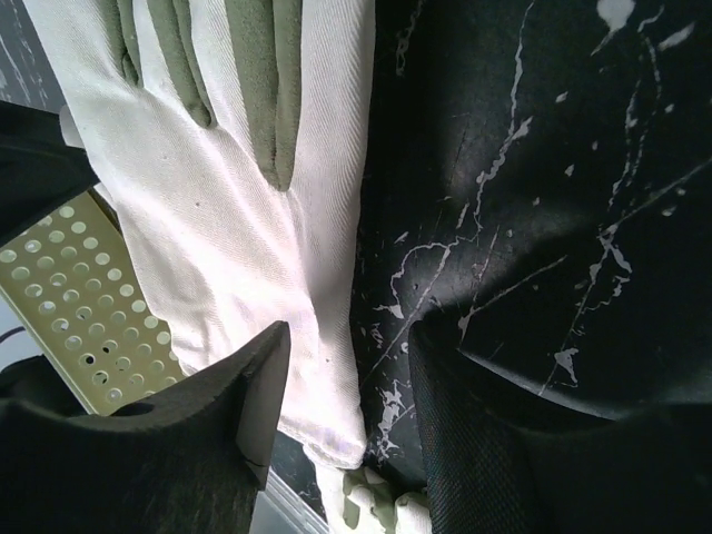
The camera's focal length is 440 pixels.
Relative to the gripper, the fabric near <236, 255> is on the left.
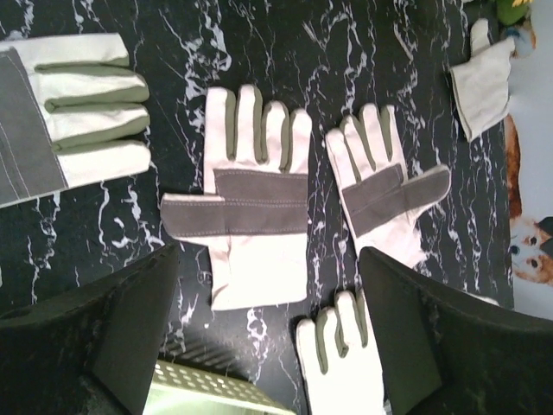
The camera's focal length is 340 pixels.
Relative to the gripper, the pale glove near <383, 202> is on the right.
